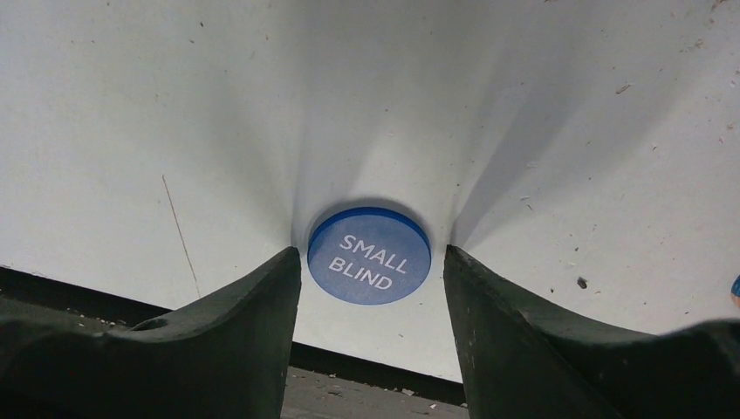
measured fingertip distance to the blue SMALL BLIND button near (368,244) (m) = 0.009
